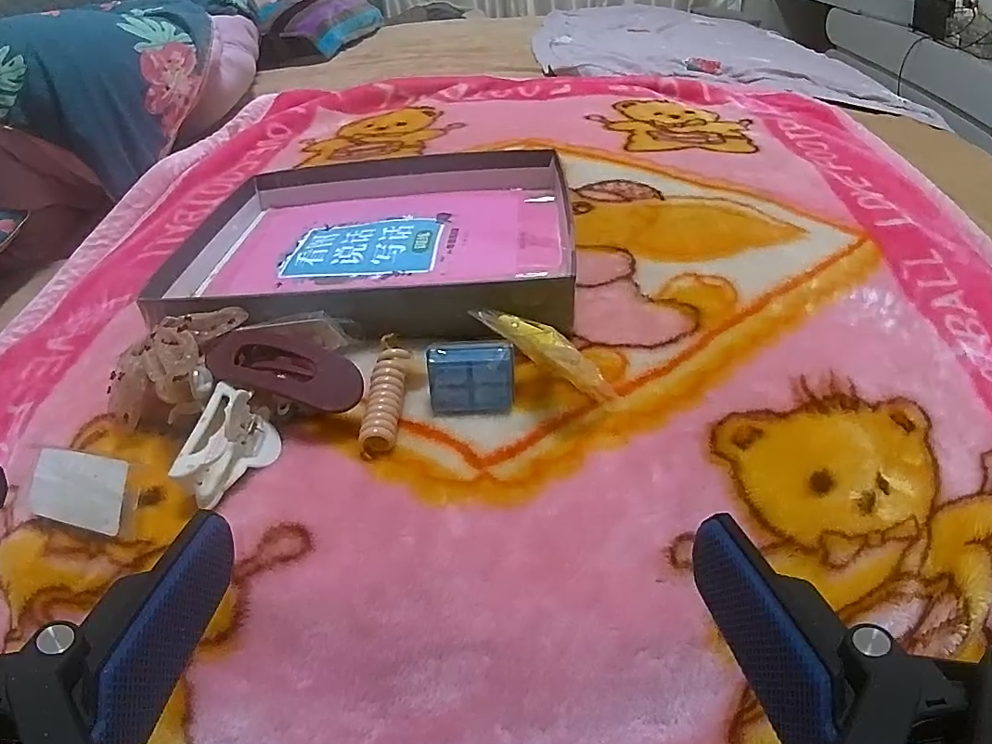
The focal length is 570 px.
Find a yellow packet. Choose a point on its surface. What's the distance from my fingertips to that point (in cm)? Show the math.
Where the fingertips would meet: at (466, 518), depth ≈ 12.9 cm
Yellow packet: at (547, 351), depth ≈ 27.8 cm
Forward = object depth - fingertip depth = 27.8 - 12.9 = 14.9 cm
Right of the fingertips ≈ 4.1 cm
Down from the fingertips ≈ -4.1 cm
Straight-line distance = sqrt(forward^2 + right^2 + down^2) = sqrt(14.9^2 + 4.1^2 + (-4.1)^2) = 16.0 cm
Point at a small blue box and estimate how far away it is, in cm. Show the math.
Position in the image: (470, 379)
Edges: (427, 379), (514, 377)
Size in the image = sqrt((514 - 427)^2 + (379 - 377)^2) = 87 px
True size ≈ 4.4 cm
Depth = focal length * true size / size in the image = 570 * 4.4 / 87 = 28.8 cm
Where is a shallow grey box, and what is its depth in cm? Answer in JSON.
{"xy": [566, 216], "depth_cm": 40.3}
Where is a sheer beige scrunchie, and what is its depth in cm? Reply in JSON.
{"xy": [162, 370], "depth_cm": 27.8}
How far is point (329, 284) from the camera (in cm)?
41.2
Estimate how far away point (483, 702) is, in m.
0.183
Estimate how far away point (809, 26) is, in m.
2.063
